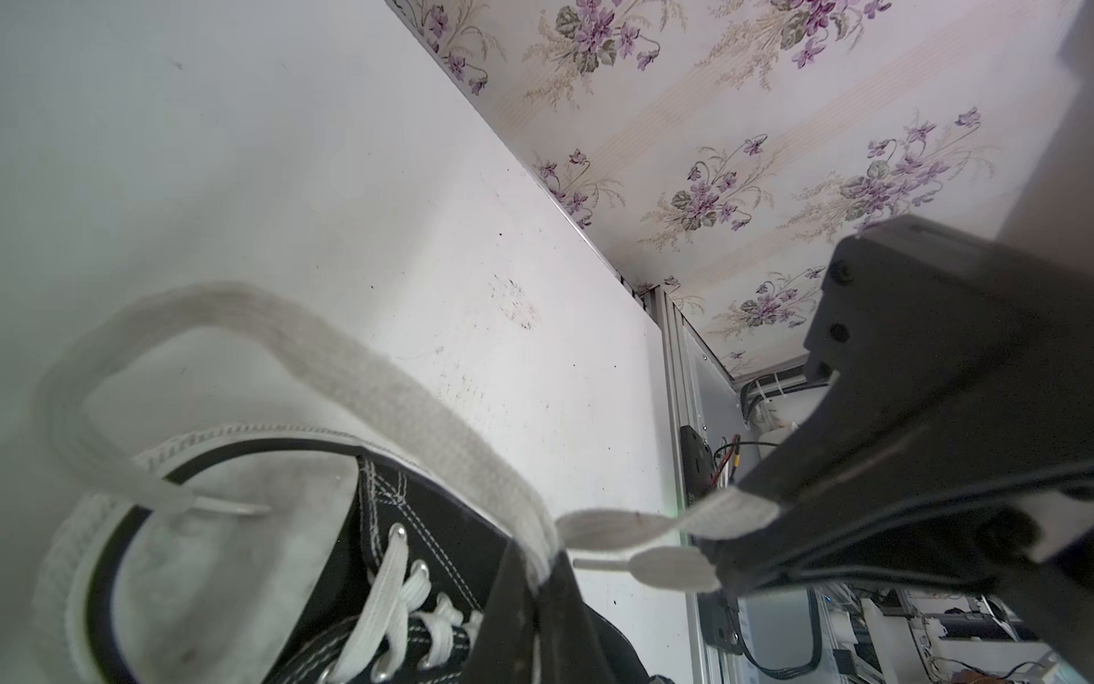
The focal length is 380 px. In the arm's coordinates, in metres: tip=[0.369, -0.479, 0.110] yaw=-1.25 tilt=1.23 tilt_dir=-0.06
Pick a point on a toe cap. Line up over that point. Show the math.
Toe cap: pixel (206, 532)
Where the gripper would land: (409, 571)
Offset right in the image: about -0.059 m
Offset up in the image: about 0.005 m
Image right, in the arm's axes = (cos(yaw), sin(yaw)) = (cos(-1.25), sin(-1.25)) = (0.315, -0.949)
Image up, in the arm's axes = (-sin(yaw), cos(yaw)) = (0.949, 0.315)
Move = offset right * image right + offset up * image up = -0.059 * (0.315, -0.949) + 0.005 * (0.949, 0.315) = (-0.014, 0.058) m
Goal = tip + move = (0.369, -0.479) + (-0.014, 0.058) = (0.355, -0.421) m
Distance to move = sqrt((-0.014)^2 + 0.058^2) = 0.060 m
Lined up before the move (within 0.02 m)? 0.060 >= 0.02, so no
